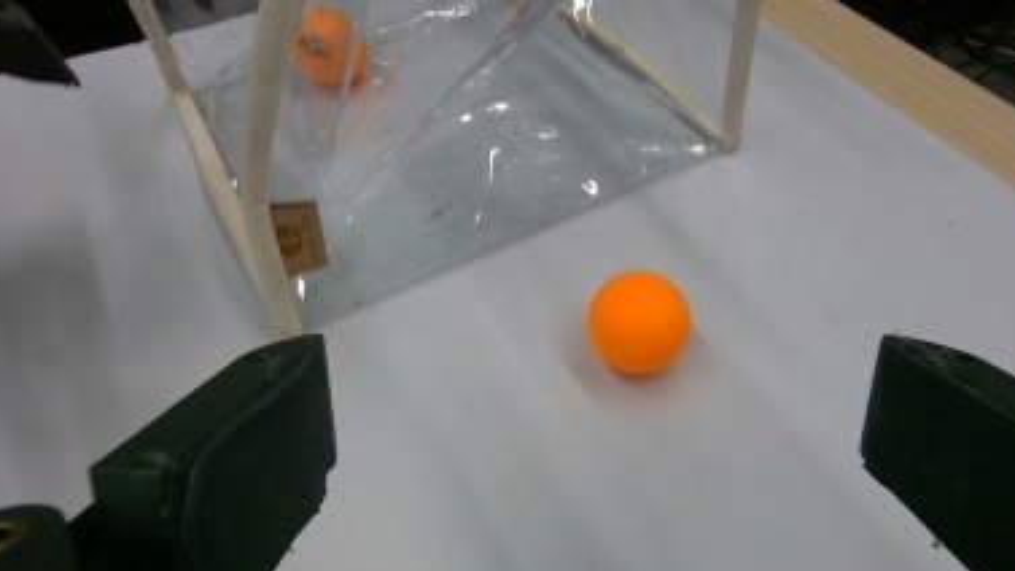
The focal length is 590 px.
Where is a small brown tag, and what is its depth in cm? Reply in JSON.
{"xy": [297, 238], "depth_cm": 23.0}
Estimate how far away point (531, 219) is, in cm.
28.8
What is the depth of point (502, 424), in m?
0.227
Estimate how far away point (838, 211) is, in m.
0.291
